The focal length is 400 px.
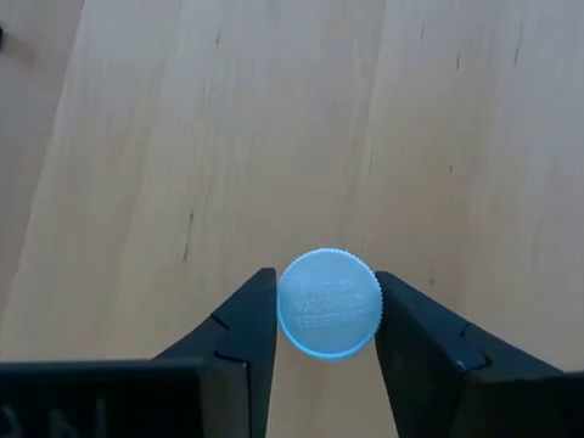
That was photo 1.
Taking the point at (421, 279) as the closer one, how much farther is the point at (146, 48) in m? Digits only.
0.024

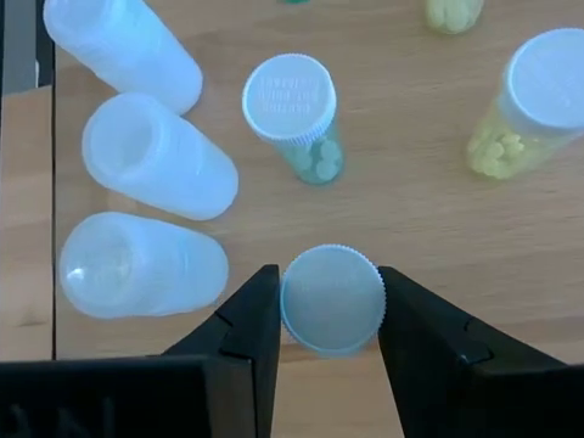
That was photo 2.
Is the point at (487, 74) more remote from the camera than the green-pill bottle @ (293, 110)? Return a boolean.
true

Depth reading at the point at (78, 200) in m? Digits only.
0.193

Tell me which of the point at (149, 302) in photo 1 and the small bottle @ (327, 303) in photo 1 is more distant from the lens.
point at (149, 302) in photo 1

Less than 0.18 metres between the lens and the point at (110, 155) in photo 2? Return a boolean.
true

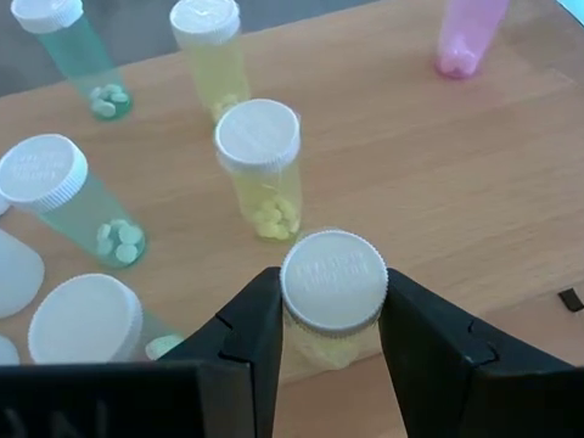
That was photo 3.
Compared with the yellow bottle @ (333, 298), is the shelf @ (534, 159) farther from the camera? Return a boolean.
true

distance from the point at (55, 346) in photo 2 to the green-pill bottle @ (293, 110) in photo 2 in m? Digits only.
0.160

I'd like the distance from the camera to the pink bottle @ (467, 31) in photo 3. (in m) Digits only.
0.190

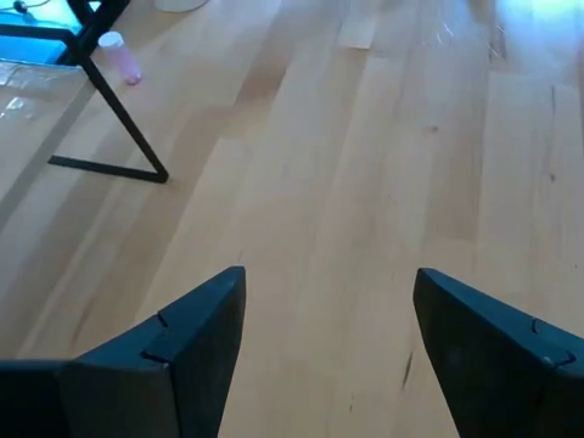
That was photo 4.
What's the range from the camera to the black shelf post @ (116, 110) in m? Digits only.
0.333

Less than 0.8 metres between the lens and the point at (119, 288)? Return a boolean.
true

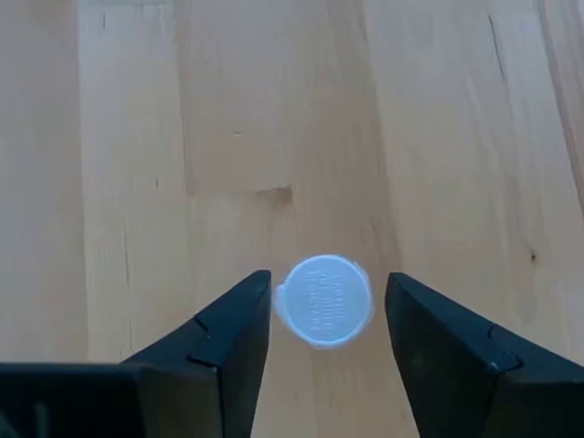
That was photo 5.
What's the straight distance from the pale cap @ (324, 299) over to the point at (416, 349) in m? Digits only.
0.041

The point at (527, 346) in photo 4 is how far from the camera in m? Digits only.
0.062

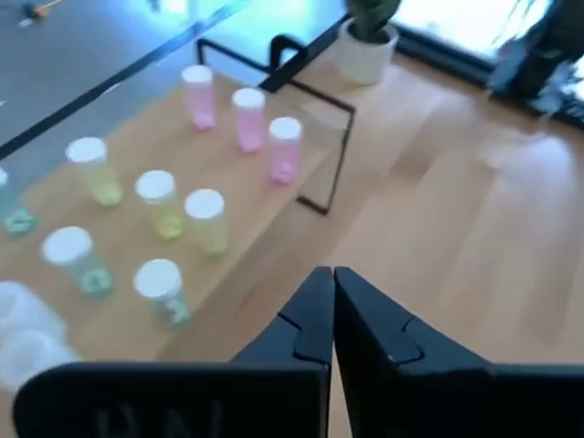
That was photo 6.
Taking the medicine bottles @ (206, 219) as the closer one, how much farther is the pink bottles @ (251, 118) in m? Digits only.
0.083

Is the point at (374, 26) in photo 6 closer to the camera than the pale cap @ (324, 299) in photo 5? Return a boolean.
false

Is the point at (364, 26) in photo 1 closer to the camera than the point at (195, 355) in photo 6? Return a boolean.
true

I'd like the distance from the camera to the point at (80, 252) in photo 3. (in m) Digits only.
0.178

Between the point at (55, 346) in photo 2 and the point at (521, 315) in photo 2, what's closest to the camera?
point at (521, 315) in photo 2

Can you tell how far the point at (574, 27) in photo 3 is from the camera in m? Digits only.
0.224

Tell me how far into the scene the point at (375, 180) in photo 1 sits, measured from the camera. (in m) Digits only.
0.166

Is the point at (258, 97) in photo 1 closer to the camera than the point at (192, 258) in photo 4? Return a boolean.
true

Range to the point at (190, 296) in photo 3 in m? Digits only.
0.164

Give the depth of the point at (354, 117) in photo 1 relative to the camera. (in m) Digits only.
0.170

